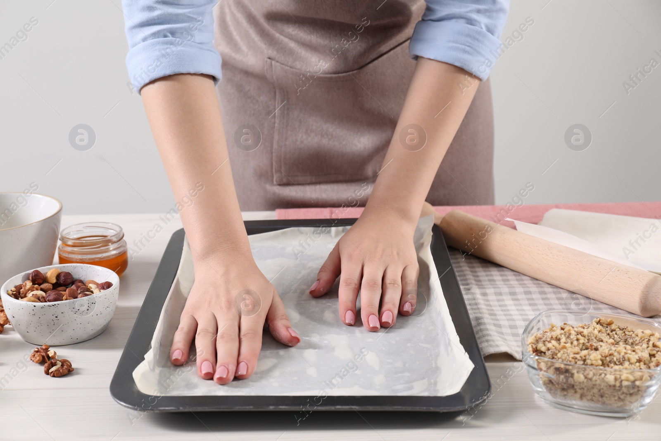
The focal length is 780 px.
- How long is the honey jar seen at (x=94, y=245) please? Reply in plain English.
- 71 millimeters, roughly.
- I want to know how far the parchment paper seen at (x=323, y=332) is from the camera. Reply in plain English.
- It's 698 millimeters away.
